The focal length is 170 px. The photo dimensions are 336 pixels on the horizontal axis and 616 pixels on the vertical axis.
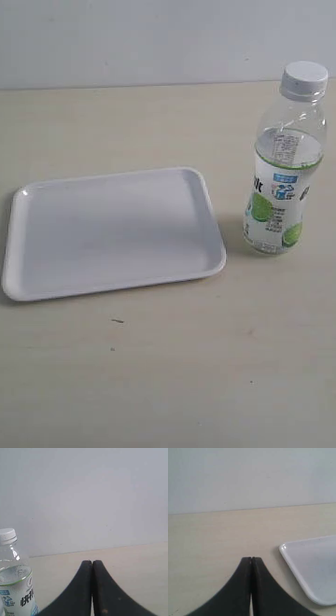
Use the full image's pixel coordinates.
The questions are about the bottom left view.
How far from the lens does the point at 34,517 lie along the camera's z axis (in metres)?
0.66

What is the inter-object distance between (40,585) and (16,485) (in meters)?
0.35

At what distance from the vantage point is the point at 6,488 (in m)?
0.61

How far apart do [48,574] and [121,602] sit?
0.55m

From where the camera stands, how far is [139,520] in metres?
0.69

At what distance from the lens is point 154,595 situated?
1.430 feet

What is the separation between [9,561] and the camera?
318mm

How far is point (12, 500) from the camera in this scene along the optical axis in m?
0.63

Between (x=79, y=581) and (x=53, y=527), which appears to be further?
(x=53, y=527)

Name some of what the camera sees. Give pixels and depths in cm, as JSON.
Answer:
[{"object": "bottle", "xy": [12, 578], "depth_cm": 31.6}]

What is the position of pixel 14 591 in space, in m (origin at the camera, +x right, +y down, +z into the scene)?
(-0.123, 0.106, 0.321)

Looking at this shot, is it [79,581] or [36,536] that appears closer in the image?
[79,581]

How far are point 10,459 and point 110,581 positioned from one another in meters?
0.62

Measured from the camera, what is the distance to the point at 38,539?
0.70 metres

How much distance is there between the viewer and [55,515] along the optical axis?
66.3 cm

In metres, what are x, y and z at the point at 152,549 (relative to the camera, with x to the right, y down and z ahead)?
(0.263, 0.068, 0.658)

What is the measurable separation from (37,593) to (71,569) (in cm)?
13.2
